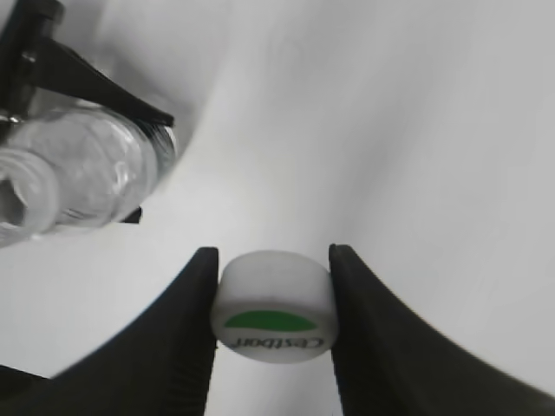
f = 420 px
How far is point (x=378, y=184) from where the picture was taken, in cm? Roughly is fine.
30 centimeters
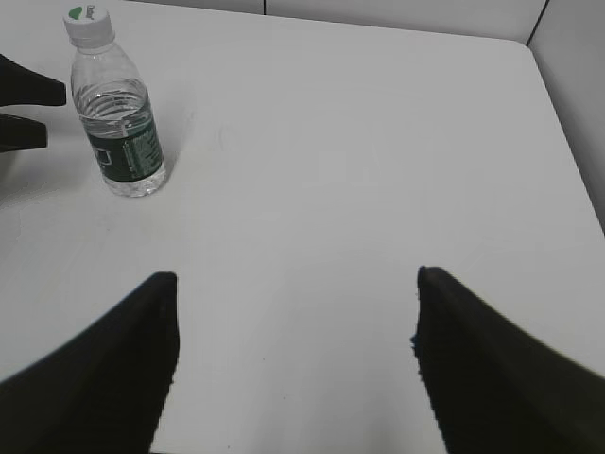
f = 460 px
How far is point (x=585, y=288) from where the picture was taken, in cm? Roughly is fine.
43 centimeters
